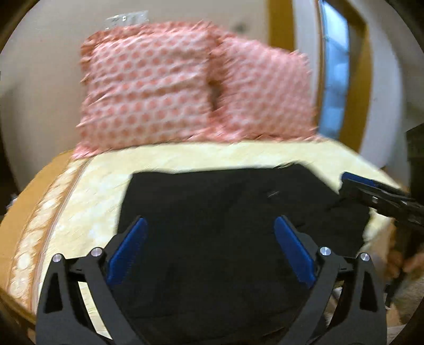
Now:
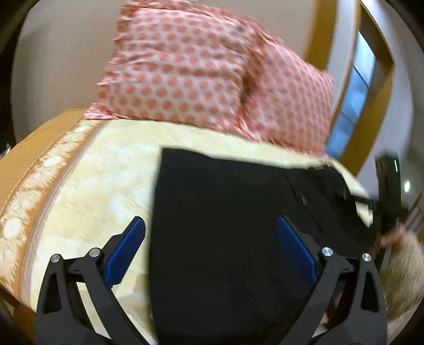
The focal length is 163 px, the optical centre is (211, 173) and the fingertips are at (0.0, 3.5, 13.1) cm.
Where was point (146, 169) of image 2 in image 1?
[119, 197]
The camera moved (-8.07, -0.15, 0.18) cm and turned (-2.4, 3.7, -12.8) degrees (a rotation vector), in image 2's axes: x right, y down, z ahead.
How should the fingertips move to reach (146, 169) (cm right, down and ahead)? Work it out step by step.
Match in image 1: (119, 197)
Lens distortion: too large to triangulate
Depth by eye ≈ 24.0 cm
Right of the camera ≈ -10.2 cm
Down from the camera ≈ -0.6 cm
From the fingertips = (right, down, depth) − fingertips = (-10.2, -0.6, 24.0) − (0.0, 3.5, 13.1) = (-10.2, -4.1, 10.9) cm
Between the fingers? no
